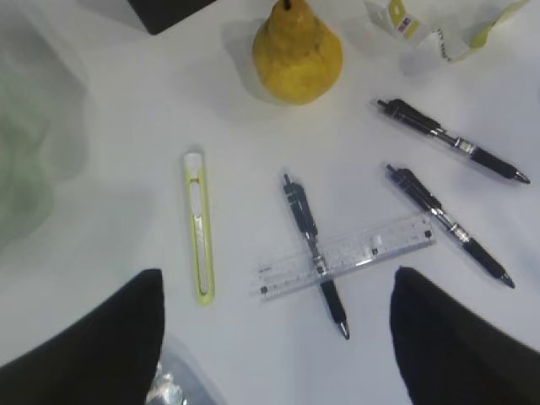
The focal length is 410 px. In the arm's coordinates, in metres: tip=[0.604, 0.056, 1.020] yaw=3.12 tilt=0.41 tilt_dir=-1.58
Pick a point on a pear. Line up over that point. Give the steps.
Pear: pixel (297, 52)
Spot straight below the gripper: (275, 241)
Error right in the image ≈ 0.014 m
Error up in the image ≈ 0.140 m
Image right, in the arm's axes = (cos(yaw), sin(yaw)) = (cos(3.12), sin(3.12)) = (-1.000, 0.022)
Image up, in the arm's axes = (-sin(yaw), cos(yaw)) = (-0.022, -1.000)
Move = error right * image right + error up * image up = 0.014 * (-1.000, 0.022) + 0.140 * (-0.022, -1.000) = (-0.017, -0.140) m
Target = tip + move = (0.604, 0.056) + (-0.017, -0.140) = (0.587, -0.084) m
Length of the move = sqrt((-0.017)^2 + (-0.140)^2) = 0.141 m
Lined up already (within 0.02 m)? 0.141 >= 0.02, so no
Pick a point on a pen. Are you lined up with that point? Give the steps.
Pen: pixel (403, 177)
Spot straight below the gripper: (275, 241)
Error right in the image ≈ 0.110 m
Error up in the image ≈ 0.056 m
Image right, in the arm's axes = (cos(yaw), sin(yaw)) = (cos(3.12), sin(3.12)) = (-1.000, 0.022)
Image up, in the arm's axes = (-sin(yaw), cos(yaw)) = (-0.022, -1.000)
Move = error right * image right + error up * image up = 0.110 * (-1.000, 0.022) + 0.056 * (-0.022, -1.000) = (-0.111, -0.054) m
Target = tip + move = (0.604, 0.056) + (-0.111, -0.054) = (0.493, 0.002) m
Length of the move = sqrt((-0.111)^2 + (-0.054)^2) = 0.123 m
Lined up (within 0.02 m)? 0.123 >= 0.02, so no
